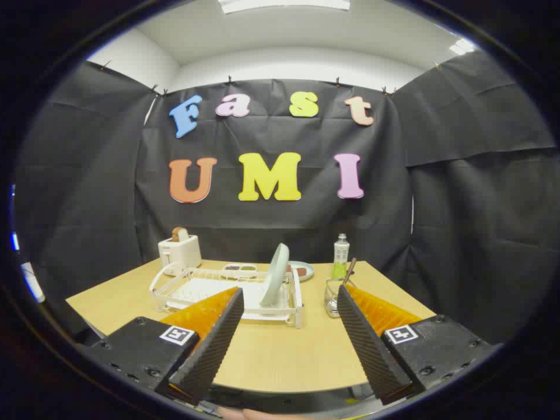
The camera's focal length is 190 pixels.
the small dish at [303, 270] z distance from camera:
30.3 in
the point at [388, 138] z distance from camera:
37.4 in
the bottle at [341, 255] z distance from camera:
26.5 in
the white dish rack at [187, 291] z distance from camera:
21.0 in
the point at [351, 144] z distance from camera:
39.1 in
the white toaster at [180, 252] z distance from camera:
26.4 in
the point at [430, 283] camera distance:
28.1 in
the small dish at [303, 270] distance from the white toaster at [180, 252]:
20.7 in
